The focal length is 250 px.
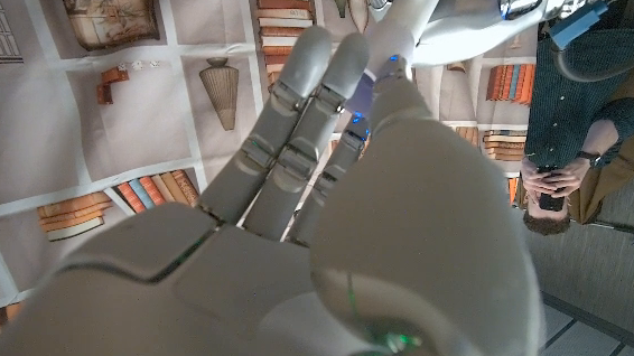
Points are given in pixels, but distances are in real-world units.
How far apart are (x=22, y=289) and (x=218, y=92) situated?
1.651 ft

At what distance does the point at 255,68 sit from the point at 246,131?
0.127 m

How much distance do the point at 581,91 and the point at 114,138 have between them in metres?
1.520

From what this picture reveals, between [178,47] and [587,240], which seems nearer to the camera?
[178,47]

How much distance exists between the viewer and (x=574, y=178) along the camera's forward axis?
1.001 metres

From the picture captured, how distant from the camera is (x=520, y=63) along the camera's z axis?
0.860 meters

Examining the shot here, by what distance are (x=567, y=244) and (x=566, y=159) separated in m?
0.863

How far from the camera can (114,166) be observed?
18.38 inches

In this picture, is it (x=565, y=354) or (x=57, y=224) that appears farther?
(x=565, y=354)

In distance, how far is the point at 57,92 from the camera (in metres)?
0.428

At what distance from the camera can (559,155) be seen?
3.449ft

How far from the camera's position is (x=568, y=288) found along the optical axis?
1.585 metres

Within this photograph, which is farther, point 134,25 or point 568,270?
point 568,270

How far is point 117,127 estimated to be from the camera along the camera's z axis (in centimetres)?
45.7

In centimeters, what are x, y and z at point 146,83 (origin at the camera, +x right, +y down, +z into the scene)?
(-32.1, -16.3, 46.9)

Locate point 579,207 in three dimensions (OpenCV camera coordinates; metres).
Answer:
(1.418, 0.150, 1.357)

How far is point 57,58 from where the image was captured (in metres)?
0.422

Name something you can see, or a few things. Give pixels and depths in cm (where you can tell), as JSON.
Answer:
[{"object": "pipe", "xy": [413, 9]}, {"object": "person", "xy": [562, 122], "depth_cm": 103.0}]
